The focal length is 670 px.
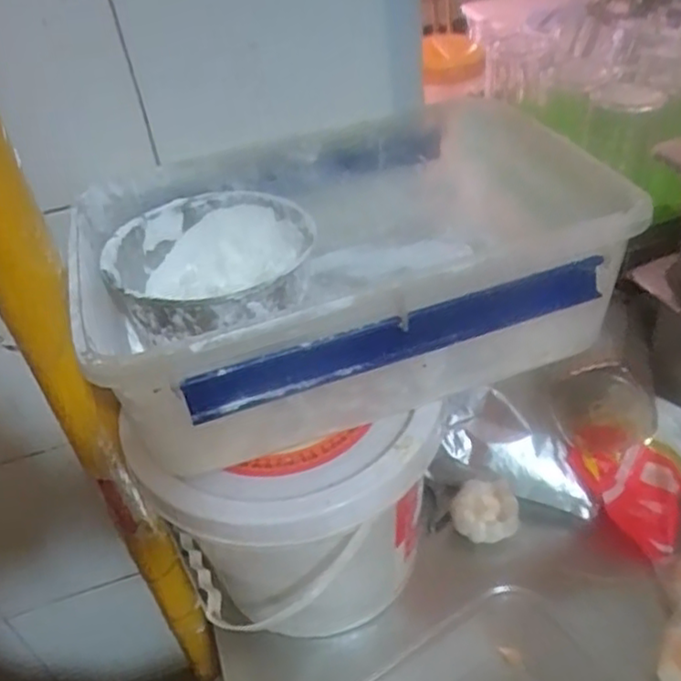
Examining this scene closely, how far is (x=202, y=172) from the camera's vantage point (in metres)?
0.531

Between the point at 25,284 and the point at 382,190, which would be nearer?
the point at 25,284

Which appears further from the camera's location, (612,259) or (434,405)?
(434,405)

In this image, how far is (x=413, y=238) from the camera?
2.032 feet

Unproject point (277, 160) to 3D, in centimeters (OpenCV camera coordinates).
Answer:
(-4.9, -14.1, 52.6)

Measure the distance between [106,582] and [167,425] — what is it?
0.502 metres

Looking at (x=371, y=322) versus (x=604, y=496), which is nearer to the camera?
(x=371, y=322)

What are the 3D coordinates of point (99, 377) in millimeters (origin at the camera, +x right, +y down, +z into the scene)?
(-130, 20, 365)

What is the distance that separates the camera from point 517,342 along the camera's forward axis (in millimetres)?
435

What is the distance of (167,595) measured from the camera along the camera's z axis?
2.162 feet

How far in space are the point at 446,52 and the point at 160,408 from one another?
0.778m

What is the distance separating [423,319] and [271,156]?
0.211 m

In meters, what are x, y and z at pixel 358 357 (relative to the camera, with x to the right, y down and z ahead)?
(0.010, 0.010, 0.390)

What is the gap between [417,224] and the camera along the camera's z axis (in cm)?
61.4

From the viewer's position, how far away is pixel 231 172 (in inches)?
20.53

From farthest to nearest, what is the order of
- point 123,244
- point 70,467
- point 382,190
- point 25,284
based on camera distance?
1. point 70,467
2. point 382,190
3. point 123,244
4. point 25,284

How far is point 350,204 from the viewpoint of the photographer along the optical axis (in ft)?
1.923

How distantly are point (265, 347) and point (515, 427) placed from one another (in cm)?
34.2

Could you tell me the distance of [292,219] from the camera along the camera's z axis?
517 millimetres

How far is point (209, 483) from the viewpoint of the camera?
1.452 ft

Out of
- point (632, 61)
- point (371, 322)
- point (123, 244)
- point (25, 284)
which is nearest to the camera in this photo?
point (371, 322)

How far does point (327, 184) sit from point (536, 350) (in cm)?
22.7

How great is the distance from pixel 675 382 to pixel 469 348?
1.241 feet
